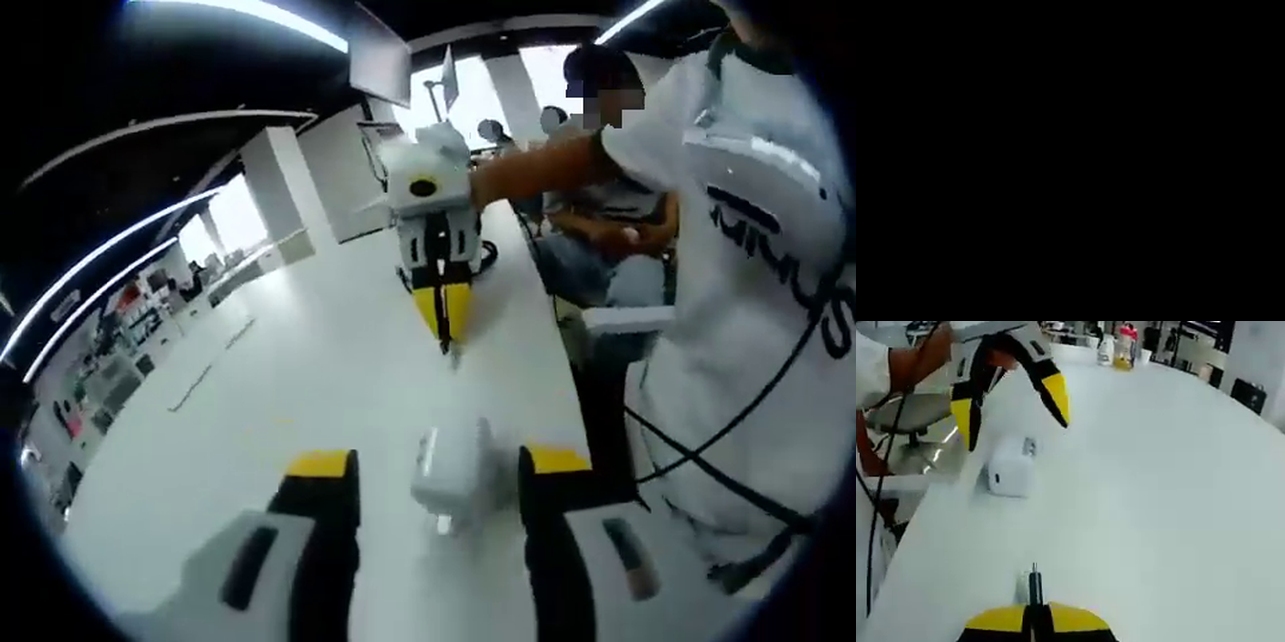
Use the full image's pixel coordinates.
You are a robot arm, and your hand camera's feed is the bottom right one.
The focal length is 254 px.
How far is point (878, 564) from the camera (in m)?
0.32
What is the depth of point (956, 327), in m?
0.20
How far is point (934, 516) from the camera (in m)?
0.18
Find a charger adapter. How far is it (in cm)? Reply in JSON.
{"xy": [1012, 469], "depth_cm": 18.9}
